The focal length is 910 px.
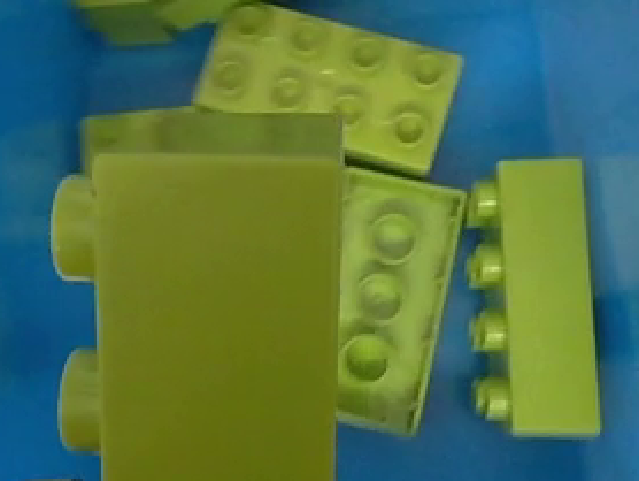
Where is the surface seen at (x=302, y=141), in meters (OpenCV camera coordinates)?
(-0.002, -0.008, 0.072)

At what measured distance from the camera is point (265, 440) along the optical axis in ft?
0.24

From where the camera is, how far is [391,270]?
0.783 ft

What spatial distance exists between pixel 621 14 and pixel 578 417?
89 mm

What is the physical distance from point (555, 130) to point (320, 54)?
6.6 centimetres

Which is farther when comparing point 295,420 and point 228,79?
point 228,79

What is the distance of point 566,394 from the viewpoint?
0.21 meters

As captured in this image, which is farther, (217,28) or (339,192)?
(217,28)

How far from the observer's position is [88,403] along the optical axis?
77 millimetres

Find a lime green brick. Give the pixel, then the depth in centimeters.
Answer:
[214,401], 7.1 centimeters

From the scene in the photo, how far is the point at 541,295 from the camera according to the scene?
218 mm

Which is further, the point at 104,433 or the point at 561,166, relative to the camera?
the point at 561,166

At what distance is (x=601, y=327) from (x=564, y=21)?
0.08 meters

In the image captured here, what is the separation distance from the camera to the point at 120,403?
0.233 ft

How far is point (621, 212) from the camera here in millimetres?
208

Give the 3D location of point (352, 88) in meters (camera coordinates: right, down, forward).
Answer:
(0.008, -0.039, 0.237)

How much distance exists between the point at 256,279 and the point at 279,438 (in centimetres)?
1.3

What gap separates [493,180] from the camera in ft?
0.74

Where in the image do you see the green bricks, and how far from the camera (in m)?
(341, 79), 0.238 m
